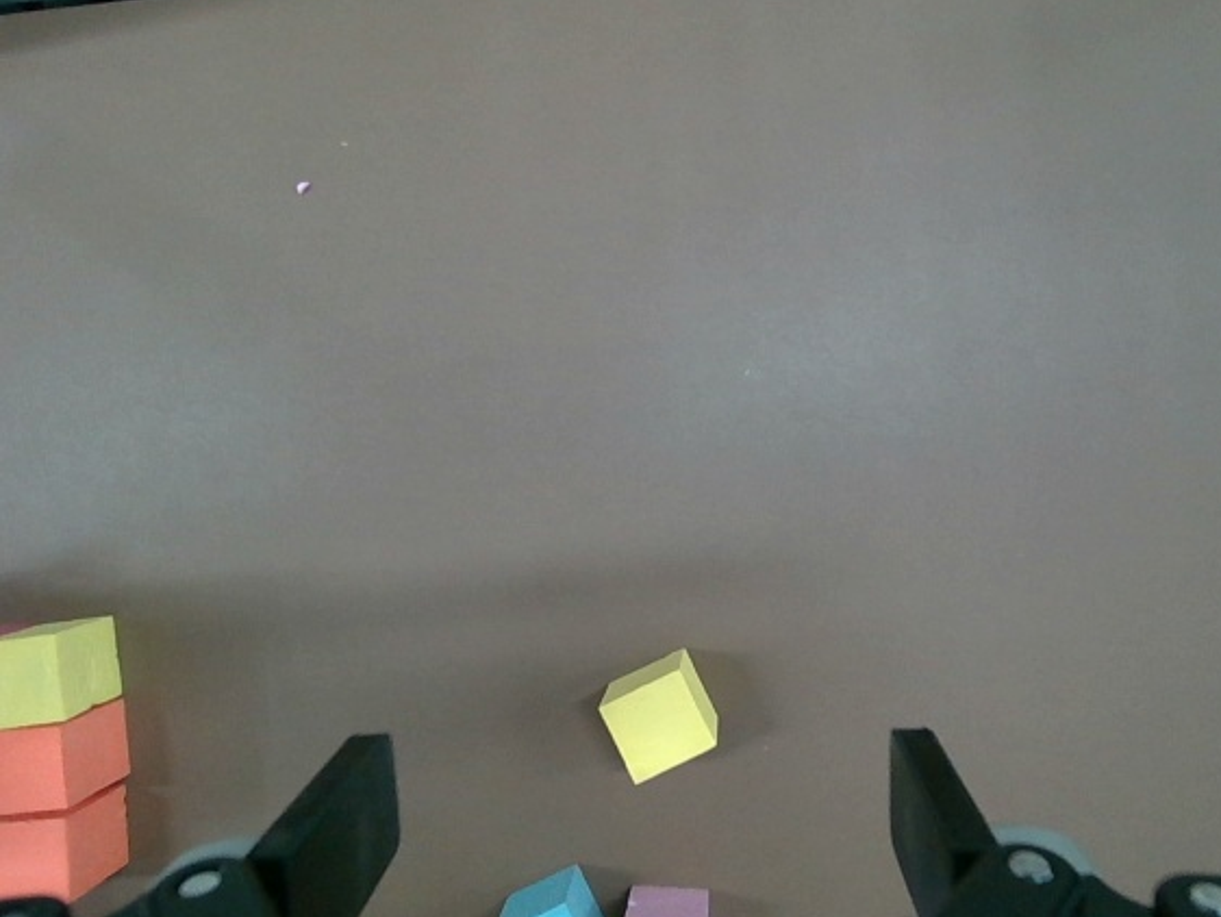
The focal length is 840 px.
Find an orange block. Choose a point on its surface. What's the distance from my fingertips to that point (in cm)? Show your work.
Where the fingertips would meet: pixel (645, 742), depth: about 16.4 cm
Orange block: pixel (55, 763), depth: about 58.4 cm
Forward = object depth - fingertip depth = 58.4 - 16.4 = 42.0 cm
Right of the fingertips: about -44.1 cm
Down from the fingertips: about 17.0 cm
Total distance = sqrt(forward^2 + right^2 + down^2) = sqrt(42.0^2 + (-44.1)^2 + 17.0^2) = 63.2 cm
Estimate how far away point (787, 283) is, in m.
0.628
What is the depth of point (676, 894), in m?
0.629
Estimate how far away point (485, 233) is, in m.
0.637
